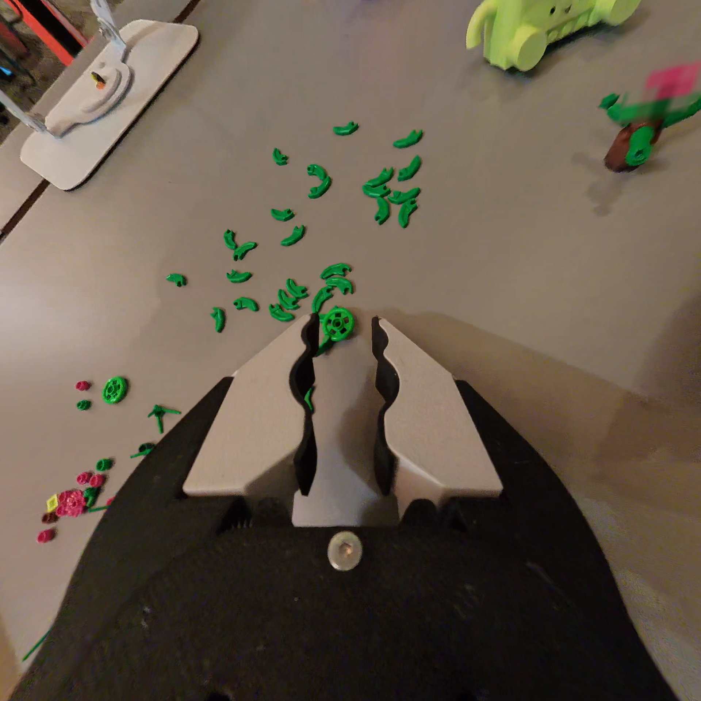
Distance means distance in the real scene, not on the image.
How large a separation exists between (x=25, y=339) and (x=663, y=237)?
0.440 metres

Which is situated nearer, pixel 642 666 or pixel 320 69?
pixel 642 666

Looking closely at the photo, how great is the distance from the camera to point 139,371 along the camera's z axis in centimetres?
20.4

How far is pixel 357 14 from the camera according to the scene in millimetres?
248

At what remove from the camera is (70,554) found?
0.178 metres

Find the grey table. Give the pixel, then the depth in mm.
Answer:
[493,265], 154 mm

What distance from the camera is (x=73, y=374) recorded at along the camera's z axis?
8.76 inches

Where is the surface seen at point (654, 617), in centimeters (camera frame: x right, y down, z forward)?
(10.5, 9.3, 10.2)

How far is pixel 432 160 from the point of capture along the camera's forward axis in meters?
0.184

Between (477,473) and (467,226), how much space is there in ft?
0.467

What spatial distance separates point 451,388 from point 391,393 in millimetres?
22

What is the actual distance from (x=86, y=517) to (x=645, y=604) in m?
0.279

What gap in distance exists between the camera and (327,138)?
216mm

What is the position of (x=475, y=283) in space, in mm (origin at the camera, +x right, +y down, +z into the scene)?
(66, -35, 154)

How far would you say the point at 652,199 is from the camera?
0.460 ft

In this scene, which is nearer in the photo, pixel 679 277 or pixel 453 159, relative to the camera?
pixel 679 277

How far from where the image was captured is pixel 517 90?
0.590ft

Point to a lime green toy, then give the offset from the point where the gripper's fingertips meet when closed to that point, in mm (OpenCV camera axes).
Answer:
(550, 30), offset (114, -169, 16)

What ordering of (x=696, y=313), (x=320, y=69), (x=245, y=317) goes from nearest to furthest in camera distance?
(x=696, y=313)
(x=245, y=317)
(x=320, y=69)
